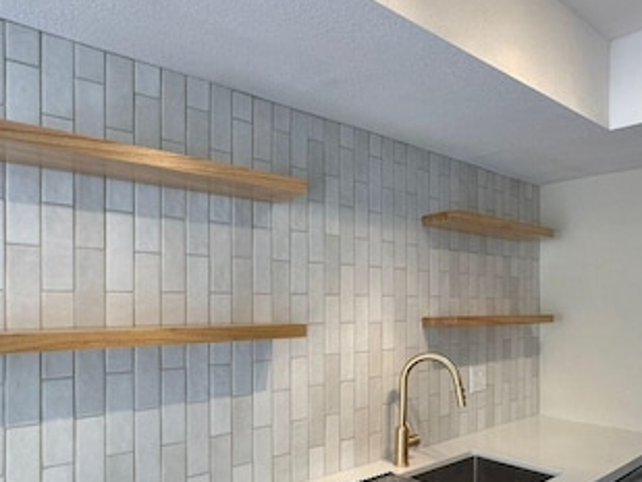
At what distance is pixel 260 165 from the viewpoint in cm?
166

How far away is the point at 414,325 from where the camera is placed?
2.03 m

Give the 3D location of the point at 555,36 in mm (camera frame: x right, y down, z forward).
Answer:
(709, -599, 1619)

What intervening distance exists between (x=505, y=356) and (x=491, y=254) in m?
0.48

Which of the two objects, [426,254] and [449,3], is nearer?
[449,3]

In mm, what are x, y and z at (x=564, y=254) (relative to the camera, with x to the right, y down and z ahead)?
(1196, 73, 2521)

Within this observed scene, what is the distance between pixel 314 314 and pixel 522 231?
3.39 feet

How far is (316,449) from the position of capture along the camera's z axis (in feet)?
5.52

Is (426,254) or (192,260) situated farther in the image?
(426,254)

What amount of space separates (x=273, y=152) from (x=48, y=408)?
907 mm

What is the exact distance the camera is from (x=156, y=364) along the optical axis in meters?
1.42

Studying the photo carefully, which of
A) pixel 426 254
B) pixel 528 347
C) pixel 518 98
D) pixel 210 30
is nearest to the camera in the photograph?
pixel 210 30

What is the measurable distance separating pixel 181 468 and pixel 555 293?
192 centimetres

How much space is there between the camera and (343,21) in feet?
4.09

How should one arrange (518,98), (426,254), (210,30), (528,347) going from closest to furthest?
(210,30)
(518,98)
(426,254)
(528,347)

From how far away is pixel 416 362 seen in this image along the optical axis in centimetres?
185

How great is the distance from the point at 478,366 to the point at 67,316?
1.63 m

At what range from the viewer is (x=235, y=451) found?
4.97 ft

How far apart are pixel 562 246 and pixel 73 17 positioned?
2170mm

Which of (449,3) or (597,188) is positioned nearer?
(449,3)

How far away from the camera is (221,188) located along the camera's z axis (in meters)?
1.50

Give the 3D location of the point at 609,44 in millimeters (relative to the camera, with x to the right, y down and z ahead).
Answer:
(1001, -664, 1841)

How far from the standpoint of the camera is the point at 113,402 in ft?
4.40
